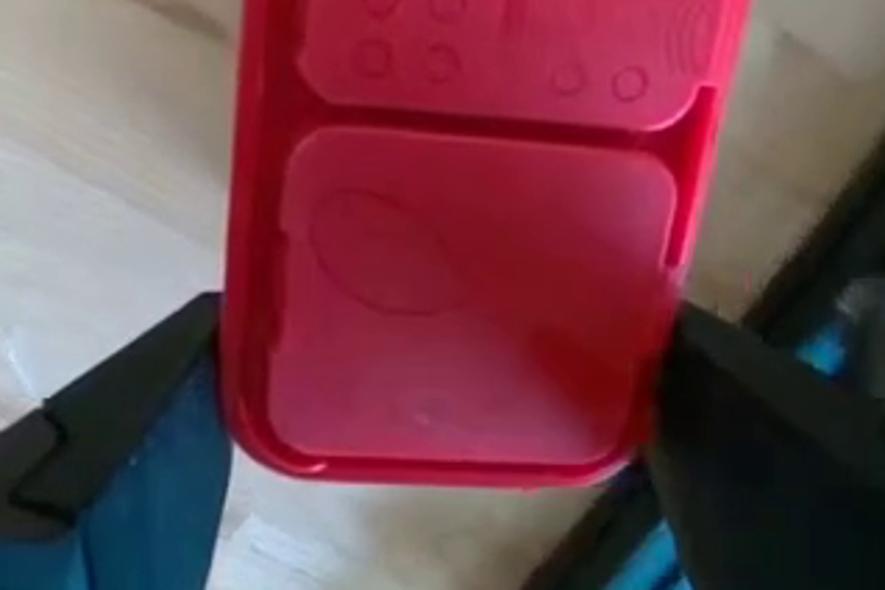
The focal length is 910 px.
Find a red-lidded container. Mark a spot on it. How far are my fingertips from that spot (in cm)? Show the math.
Where the fingertips would meet: at (445, 335), depth ~ 10.9 cm
Red-lidded container: at (480, 143), depth ~ 8.6 cm
Ahead = object depth - fingertip depth = 8.6 - 10.9 = -2.3 cm
Right of the fingertips ~ 0.1 cm
Down from the fingertips ~ -2.2 cm
Straight-line distance = sqrt(ahead**2 + right**2 + down**2) = sqrt((-2.3)**2 + 0.1**2 + (-2.2)**2) = 3.2 cm
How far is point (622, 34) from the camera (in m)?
0.084
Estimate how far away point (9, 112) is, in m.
0.160
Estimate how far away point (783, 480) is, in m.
0.073
